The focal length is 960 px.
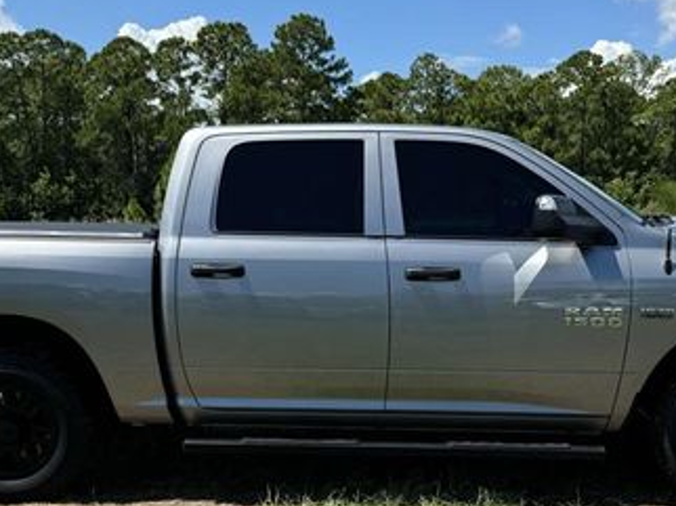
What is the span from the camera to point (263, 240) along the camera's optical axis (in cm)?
458

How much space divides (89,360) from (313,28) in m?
45.1

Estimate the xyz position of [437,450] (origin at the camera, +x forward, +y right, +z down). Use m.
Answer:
(4.41, 0.47, 0.92)

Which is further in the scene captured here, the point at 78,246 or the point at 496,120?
the point at 496,120

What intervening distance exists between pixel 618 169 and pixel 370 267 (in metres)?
54.2

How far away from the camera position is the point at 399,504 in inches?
178

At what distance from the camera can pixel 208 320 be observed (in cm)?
451

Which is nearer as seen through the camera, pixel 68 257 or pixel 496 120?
pixel 68 257

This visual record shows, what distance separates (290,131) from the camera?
484 centimetres

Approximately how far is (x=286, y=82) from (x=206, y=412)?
4429 centimetres

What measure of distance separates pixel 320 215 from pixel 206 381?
972mm

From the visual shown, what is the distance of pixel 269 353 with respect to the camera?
454 cm

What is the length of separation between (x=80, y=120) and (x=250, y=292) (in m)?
49.6

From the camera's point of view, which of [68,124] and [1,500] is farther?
[68,124]

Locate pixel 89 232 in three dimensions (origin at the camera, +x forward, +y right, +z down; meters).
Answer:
(4.93, -1.27, -0.10)

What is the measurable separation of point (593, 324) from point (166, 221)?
6.80 ft

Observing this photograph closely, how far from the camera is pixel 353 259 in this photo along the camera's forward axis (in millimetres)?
4493

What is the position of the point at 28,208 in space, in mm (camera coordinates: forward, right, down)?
(49642, -15845, -2203)

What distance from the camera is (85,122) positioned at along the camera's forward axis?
50967mm

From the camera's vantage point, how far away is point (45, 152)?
51238 mm

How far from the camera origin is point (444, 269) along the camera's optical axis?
14.5 feet
